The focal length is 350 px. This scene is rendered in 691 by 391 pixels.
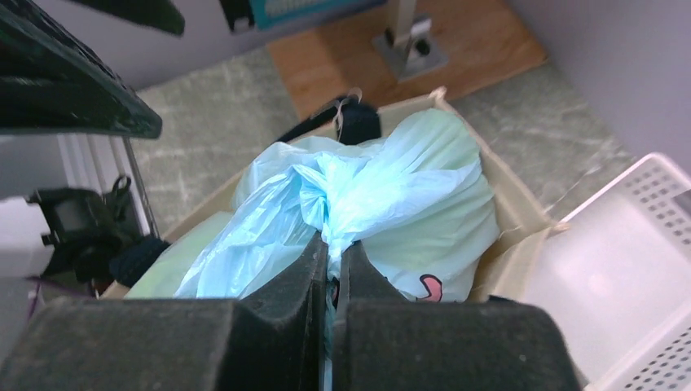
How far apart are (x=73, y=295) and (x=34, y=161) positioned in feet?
0.744

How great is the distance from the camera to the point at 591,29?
1.755 feet

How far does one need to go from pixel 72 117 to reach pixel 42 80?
0.017 m

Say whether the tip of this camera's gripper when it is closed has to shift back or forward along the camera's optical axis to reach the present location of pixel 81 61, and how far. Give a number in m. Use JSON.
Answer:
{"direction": "back", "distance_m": 0.024}

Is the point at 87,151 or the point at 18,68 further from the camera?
the point at 87,151

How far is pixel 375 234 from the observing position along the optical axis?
0.148 meters

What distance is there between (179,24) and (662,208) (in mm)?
620

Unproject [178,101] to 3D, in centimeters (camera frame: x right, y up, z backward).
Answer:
(-28.2, 15.1, -57.3)

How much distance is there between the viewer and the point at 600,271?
0.490 metres

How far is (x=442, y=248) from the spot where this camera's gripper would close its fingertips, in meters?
0.051

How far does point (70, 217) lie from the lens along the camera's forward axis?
0.353 metres

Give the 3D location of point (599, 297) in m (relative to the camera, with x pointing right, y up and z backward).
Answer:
(0.337, -0.142, -0.477)

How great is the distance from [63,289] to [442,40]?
2.234ft

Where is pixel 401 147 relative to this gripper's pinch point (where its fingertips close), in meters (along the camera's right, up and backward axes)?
(0.029, 0.041, -0.021)

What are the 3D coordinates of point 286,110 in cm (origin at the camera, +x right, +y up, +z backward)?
(-10.6, 13.5, -57.1)

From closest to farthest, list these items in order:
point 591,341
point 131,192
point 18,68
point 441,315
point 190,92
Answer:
1. point 441,315
2. point 18,68
3. point 591,341
4. point 131,192
5. point 190,92

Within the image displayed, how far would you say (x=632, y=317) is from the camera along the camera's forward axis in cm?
46.9

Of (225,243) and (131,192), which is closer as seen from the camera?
(225,243)

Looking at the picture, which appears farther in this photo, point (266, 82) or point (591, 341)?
point (266, 82)

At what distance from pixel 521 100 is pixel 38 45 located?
62.2 centimetres

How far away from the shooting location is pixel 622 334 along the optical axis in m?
0.461

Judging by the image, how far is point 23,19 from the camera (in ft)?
0.362

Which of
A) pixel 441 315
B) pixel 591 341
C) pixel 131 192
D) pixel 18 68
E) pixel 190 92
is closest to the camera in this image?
pixel 441 315

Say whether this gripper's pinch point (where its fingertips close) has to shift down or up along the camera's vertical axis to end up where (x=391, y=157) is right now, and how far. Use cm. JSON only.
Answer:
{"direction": "up", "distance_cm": 3.5}

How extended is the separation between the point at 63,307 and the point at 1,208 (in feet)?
1.342

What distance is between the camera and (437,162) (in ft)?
0.555

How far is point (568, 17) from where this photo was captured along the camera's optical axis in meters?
0.562
